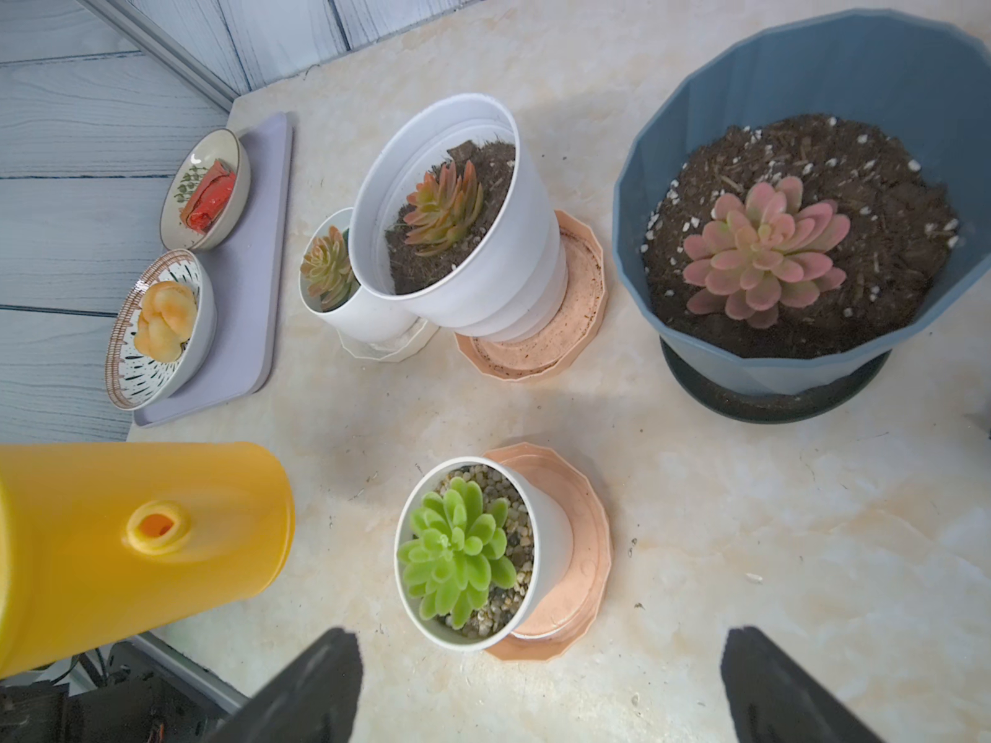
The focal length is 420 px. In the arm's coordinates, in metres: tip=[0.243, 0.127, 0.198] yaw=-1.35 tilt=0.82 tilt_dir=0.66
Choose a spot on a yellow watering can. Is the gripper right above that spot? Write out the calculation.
Yellow watering can: pixel (108, 540)
Going straight down, the gripper lands at: (671, 560)
Gap right in the image ≈ -0.220 m
Gap up in the image ≈ 0.012 m
Image right, in the arm's axes = (cos(yaw), sin(yaw)) = (cos(-1.35), sin(-1.35)) = (0.219, -0.976)
Image up, in the arm's axes = (-sin(yaw), cos(yaw)) = (0.976, 0.219)
Move = gap right × image right + gap up × image up = -0.220 × (0.219, -0.976) + 0.012 × (0.976, 0.219) = (-0.036, 0.217) m
New position = tip + move = (0.243, 0.127) + (-0.036, 0.217) = (0.207, 0.344) m
Length of the move = √((-0.036)² + 0.217²) = 0.220 m
Lined up (within 0.02 m)? 0.220 ≥ 0.02, so no
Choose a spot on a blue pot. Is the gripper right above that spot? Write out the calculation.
Blue pot: pixel (892, 70)
Going straight down, the gripper lands at: (671, 560)
Gap right in the image ≈ 0.113 m
Gap up in the image ≈ 0.182 m
Image right, in the arm's axes = (cos(yaw), sin(yaw)) = (cos(-1.35), sin(-1.35)) = (0.219, -0.976)
Image up, in the arm's axes = (-sin(yaw), cos(yaw)) = (0.976, 0.219)
Move = gap right × image right + gap up × image up = 0.113 × (0.219, -0.976) + 0.182 × (0.976, 0.219) = (0.202, -0.070) m
New position = tip + move = (0.243, 0.127) + (0.202, -0.070) = (0.445, 0.057) m
Length of the move = √(0.202² + (-0.070)²) = 0.214 m
Lined up (within 0.02 m)? 0.214 ≥ 0.02, so no
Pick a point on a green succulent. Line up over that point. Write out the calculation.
Green succulent: pixel (454, 558)
Going straight down, the gripper lands at: (671, 560)
Gap right in the image ≈ -0.083 m
Gap up in the image ≈ 0.005 m
Image right, in the arm's axes = (cos(yaw), sin(yaw)) = (cos(-1.35), sin(-1.35)) = (0.219, -0.976)
Image up, in the arm's axes = (-sin(yaw), cos(yaw)) = (0.976, 0.219)
Move = gap right × image right + gap up × image up = -0.083 × (0.219, -0.976) + 0.005 × (0.976, 0.219) = (-0.013, 0.082) m
New position = tip + move = (0.243, 0.127) + (-0.013, 0.082) = (0.230, 0.209) m
Length of the move = √((-0.013)² + 0.082²) = 0.083 m
Already lined up (within 0.02 m)? 0.083 ≥ 0.02, so no
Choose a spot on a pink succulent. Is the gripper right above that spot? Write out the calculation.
Pink succulent: pixel (760, 264)
Going straight down, the gripper lands at: (671, 560)
Gap right in the image ≈ 0.060 m
Gap up in the image ≈ 0.118 m
Image right, in the arm's axes = (cos(yaw), sin(yaw)) = (cos(-1.35), sin(-1.35)) = (0.219, -0.976)
Image up, in the arm's axes = (-sin(yaw), cos(yaw)) = (0.976, 0.219)
Move = gap right × image right + gap up × image up = 0.060 × (0.219, -0.976) + 0.118 × (0.976, 0.219) = (0.128, -0.033) m
New position = tip + move = (0.243, 0.127) + (0.128, -0.033) = (0.371, 0.094) m
Length of the move = √(0.128² + (-0.033)²) = 0.132 m
Lined up (within 0.02 m)? 0.132 ≥ 0.02, so no
